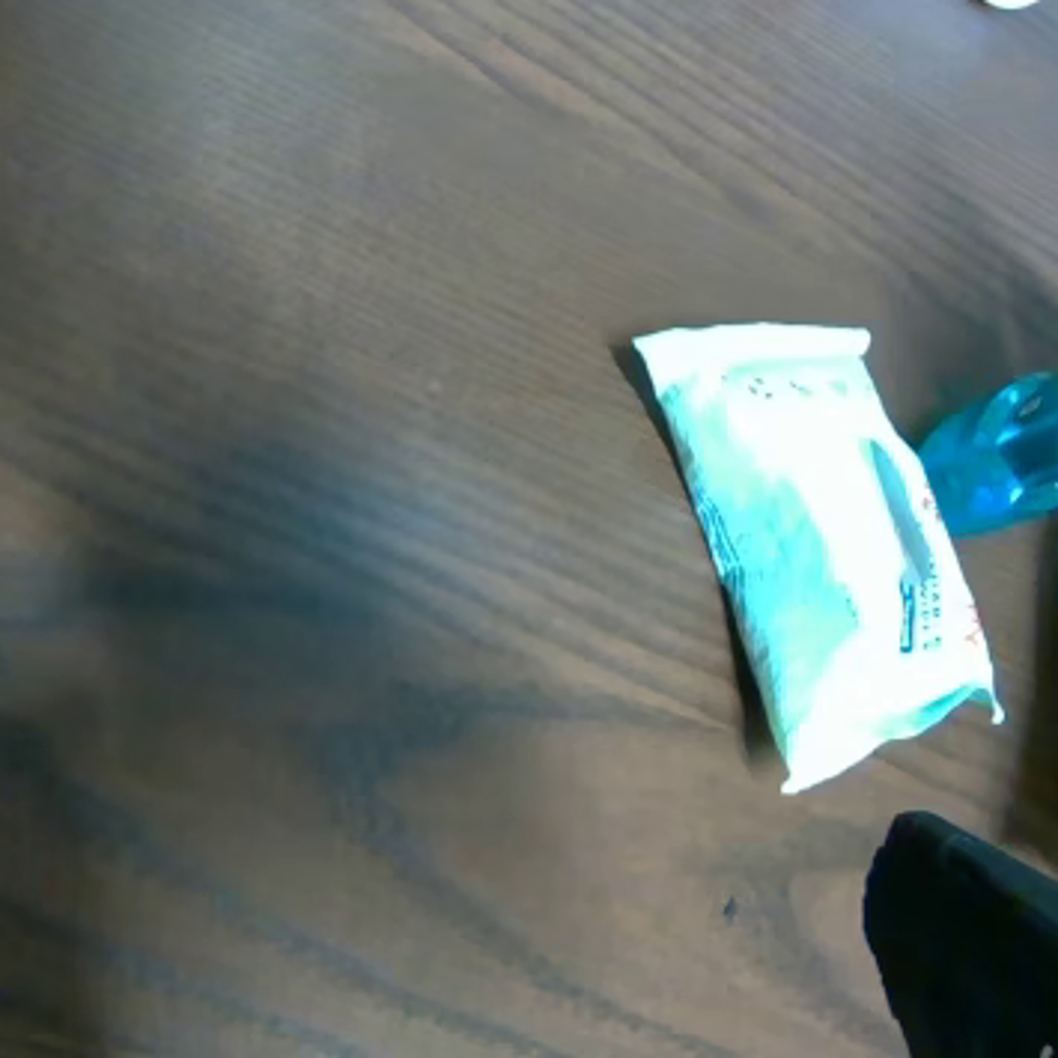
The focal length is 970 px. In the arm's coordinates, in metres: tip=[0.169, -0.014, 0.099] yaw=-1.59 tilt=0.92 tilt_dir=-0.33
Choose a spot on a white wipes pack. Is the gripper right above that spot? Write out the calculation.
White wipes pack: pixel (859, 630)
Spot straight below the gripper: (190, 897)
Offset right in the picture ≈ 0.146 m
Offset up in the picture ≈ 0.061 m
Picture right, in the arm's axes = (cos(yaw), sin(yaw)) = (cos(-1.59), sin(-1.59)) = (-0.019, -1.000)
Picture up, in the arm's axes = (-sin(yaw), cos(yaw)) = (1.000, -0.019)
Move = offset right * picture right + offset up * picture up = 0.146 * (-0.019, -1.000) + 0.061 * (1.000, -0.019) = (0.058, -0.147) m
Goal = tip + move = (0.169, -0.014) + (0.058, -0.147) = (0.227, -0.161) m
Distance to move = sqrt(0.058^2 + (-0.147)^2) = 0.158 m
Lined up (within 0.02 m)? 0.158 >= 0.02, so no
